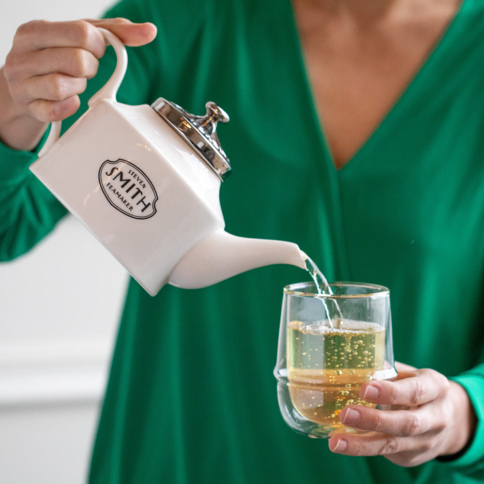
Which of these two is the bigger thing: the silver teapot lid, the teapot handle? the teapot handle
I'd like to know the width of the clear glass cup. 9cm
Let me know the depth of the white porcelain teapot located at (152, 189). 54cm
